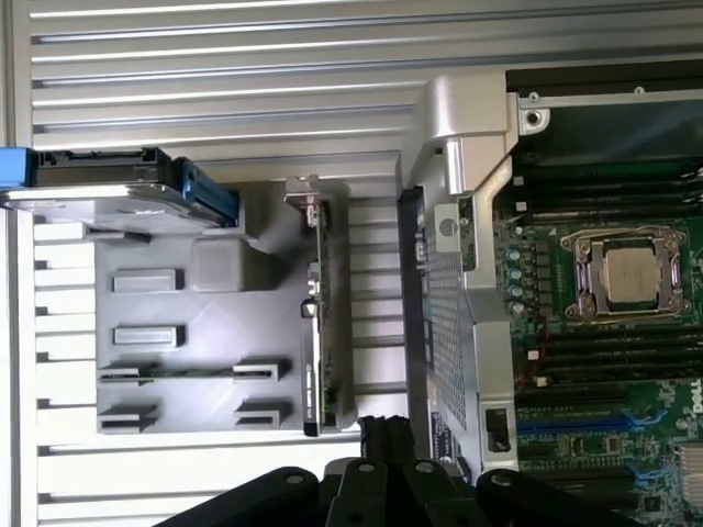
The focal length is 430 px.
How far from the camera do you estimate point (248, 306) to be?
14.30 inches

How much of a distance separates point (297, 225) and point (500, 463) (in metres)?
0.24

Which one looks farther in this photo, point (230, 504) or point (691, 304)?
point (691, 304)

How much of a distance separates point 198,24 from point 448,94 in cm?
28.2

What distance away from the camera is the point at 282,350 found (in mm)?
362

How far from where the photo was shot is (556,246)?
1.146ft

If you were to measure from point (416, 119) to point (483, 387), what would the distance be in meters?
0.14

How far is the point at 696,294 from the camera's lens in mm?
345

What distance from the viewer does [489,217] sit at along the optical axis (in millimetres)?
216

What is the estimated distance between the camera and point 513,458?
0.20 m

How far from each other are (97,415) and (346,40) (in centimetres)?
37.4

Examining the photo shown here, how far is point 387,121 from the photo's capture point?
0.37 meters

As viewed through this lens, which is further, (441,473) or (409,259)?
(409,259)

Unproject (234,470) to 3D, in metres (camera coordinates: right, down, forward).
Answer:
(-0.099, 0.172, 0.366)

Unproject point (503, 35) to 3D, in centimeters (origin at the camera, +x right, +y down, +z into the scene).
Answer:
(13.3, -20.3, 37.2)

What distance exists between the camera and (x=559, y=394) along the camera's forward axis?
0.34 m

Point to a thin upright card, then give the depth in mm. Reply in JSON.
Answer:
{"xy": [319, 318], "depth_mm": 291}

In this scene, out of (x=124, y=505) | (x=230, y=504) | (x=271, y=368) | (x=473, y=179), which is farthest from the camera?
(x=124, y=505)
